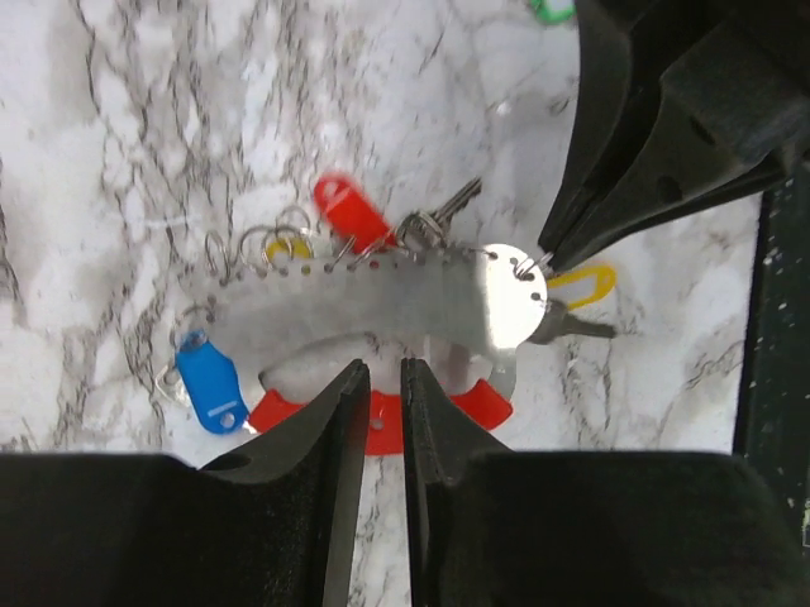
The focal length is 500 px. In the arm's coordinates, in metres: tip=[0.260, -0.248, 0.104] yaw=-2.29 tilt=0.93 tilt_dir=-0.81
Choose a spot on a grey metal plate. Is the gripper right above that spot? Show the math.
Grey metal plate: at (391, 297)
Going straight down, the gripper lands at: (370, 358)
Gap right in the picture ~ 0.008 m
Gap up in the picture ~ 0.028 m
Picture right, in the arm's axes = (cos(yaw), sin(yaw)) = (cos(-2.29), sin(-2.29)) = (-0.659, -0.752)
Picture up, in the arm's axes = (-sin(yaw), cos(yaw)) = (0.752, -0.659)
Move = gap right * picture right + gap up * picture up = 0.008 * (-0.659, -0.752) + 0.028 * (0.752, -0.659) = (0.016, -0.024) m
Goal = tip + move = (0.260, -0.248) + (0.016, -0.024) = (0.276, -0.272) m
Length of the move = sqrt(0.016**2 + (-0.024)**2) = 0.029 m
Lined up (within 0.02 m)? 0.029 >= 0.02, so no
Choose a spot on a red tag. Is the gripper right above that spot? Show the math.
Red tag: at (352, 213)
Going straight down, the gripper lands at: (370, 358)
Gap right in the picture ~ -0.010 m
Gap up in the picture ~ 0.069 m
Picture right, in the arm's axes = (cos(yaw), sin(yaw)) = (cos(-2.29), sin(-2.29)) = (-0.659, -0.752)
Picture up, in the arm's axes = (-sin(yaw), cos(yaw)) = (0.752, -0.659)
Move = gap right * picture right + gap up * picture up = -0.010 * (-0.659, -0.752) + 0.069 * (0.752, -0.659) = (0.058, -0.038) m
Goal = tip + move = (0.260, -0.248) + (0.058, -0.038) = (0.318, -0.286) m
Length of the move = sqrt(0.058**2 + (-0.038)**2) = 0.069 m
Lined up (within 0.02 m)? 0.069 >= 0.02, so no
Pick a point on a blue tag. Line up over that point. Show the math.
Blue tag: at (208, 387)
Going straight down, the gripper lands at: (370, 358)
Gap right in the picture ~ -0.074 m
Gap up in the picture ~ -0.013 m
Picture right, in the arm's axes = (cos(yaw), sin(yaw)) = (cos(-2.29), sin(-2.29)) = (-0.659, -0.752)
Picture up, in the arm's axes = (-sin(yaw), cos(yaw)) = (0.752, -0.659)
Move = gap right * picture right + gap up * picture up = -0.074 * (-0.659, -0.752) + (-0.013) * (0.752, -0.659) = (0.039, 0.064) m
Goal = tip + move = (0.260, -0.248) + (0.039, 0.064) = (0.299, -0.184) m
Length of the move = sqrt(0.039**2 + 0.064**2) = 0.075 m
Lined up before moving (within 0.02 m)? 0.075 >= 0.02, so no
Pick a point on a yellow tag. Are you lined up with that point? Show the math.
Yellow tag: at (585, 283)
Going straight down, the gripper lands at: (370, 358)
Gap right in the picture ~ 0.109 m
Gap up in the picture ~ 0.037 m
Picture right, in the arm's axes = (cos(yaw), sin(yaw)) = (cos(-2.29), sin(-2.29)) = (-0.659, -0.752)
Picture up, in the arm's axes = (-sin(yaw), cos(yaw)) = (0.752, -0.659)
Move = gap right * picture right + gap up * picture up = 0.109 * (-0.659, -0.752) + 0.037 * (0.752, -0.659) = (-0.044, -0.106) m
Goal = tip + move = (0.260, -0.248) + (-0.044, -0.106) = (0.216, -0.354) m
Length of the move = sqrt((-0.044)**2 + (-0.106)**2) = 0.115 m
Lined up (within 0.02 m)? 0.115 >= 0.02, so no
